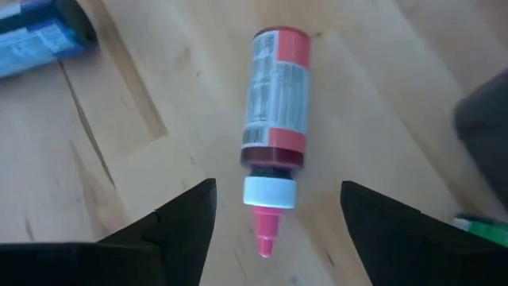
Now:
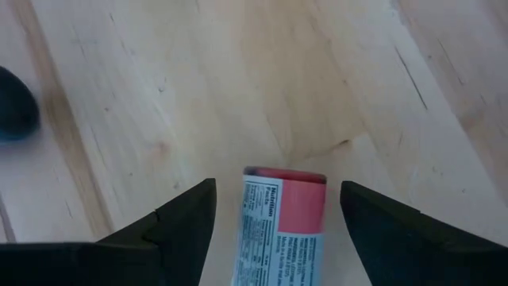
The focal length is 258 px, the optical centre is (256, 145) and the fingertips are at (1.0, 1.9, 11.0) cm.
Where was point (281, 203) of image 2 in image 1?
[276, 44]
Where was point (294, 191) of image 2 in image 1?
[285, 36]
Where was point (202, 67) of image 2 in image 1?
out of view
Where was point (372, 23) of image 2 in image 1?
out of view
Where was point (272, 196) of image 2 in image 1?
[270, 41]
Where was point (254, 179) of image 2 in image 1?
[258, 37]
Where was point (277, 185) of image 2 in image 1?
[273, 34]
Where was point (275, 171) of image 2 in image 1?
[271, 28]
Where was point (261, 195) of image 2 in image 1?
[263, 43]
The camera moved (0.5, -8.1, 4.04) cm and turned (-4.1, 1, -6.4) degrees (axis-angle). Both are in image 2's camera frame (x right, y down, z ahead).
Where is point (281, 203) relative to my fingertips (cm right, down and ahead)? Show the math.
Same point in image 1: (276, 44)
Lens distortion: small
Without the rotation = (276, 44) rotated by (4.1, -1, 6.4) degrees = (285, 25)
Shift in y = 25 - 203 = -178 px
Pixels from centre = 25 - 145 = -120 px
Depth = (focal length * move down - pixels from centre * move ahead) / shift = (258 * (-8.1) - (-120) * 4.04) / (-178) = (-2089.8 - (-484.8)) / (-178) = -1605 / (-178) = 9.0 cm
Right of the camera = (x - centre x) * depth / focal length = (281 - 256) * 9.0 / 258 = 0.9 cm
Down from the camera = (y - centre y) * depth / focal length = (203 - 145) * 9.0 / 258 = 2.0 cm
From the fingertips = (right, down, depth) - fingertips = (0.9, 2.0, 9.0) - (1.0, 1.9, 11.0) = (-0.1, 0.1, -2.0) cm
Between the fingers? yes
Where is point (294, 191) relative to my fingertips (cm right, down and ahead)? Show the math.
Same point in image 1: (285, 36)
Lens distortion: small
Without the rotation = (285, 36) rotated by (4.1, -1, 6.4) degrees = (295, 18)
Shift in y = 18 - 191 = -173 px
Pixels from centre = 18 - 145 = -127 px
Depth = (focal length * move down - pixels from centre * move ahead) / shift = (258 * (-8.1) - (-127) * 4.04) / (-173) = (-2089.8 - (-513.08)) / (-173) = -1576.72 / (-173) = 9.1 cm
Right of the camera = (x - centre x) * depth / focal length = (294 - 256) * 9.1 / 258 = 1.3 cm
Down from the camera = (y - centre y) * depth / focal length = (191 - 145) * 9.1 / 258 = 1.6 cm
From the fingertips = (right, down, depth) - fingertips = (1.3, 1.6, 9.1) - (1.0, 1.9, 11.0) = (0.3, -0.3, -1.9) cm
Between the fingers? yes
